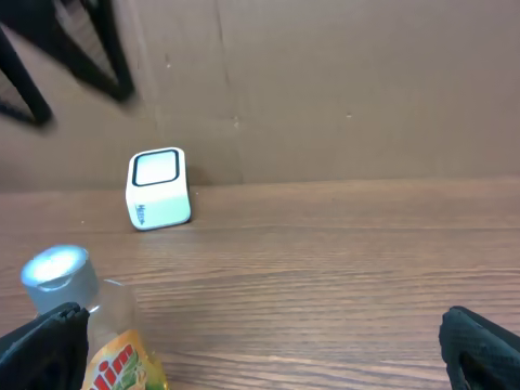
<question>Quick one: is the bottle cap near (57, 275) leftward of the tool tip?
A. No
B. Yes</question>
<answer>B.</answer>
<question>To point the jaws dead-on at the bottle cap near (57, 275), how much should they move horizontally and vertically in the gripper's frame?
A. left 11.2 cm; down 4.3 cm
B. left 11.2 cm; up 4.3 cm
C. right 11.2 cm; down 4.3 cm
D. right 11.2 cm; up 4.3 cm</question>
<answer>A.</answer>
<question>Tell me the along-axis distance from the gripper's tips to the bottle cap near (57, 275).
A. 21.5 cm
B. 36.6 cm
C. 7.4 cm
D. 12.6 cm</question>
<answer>C.</answer>
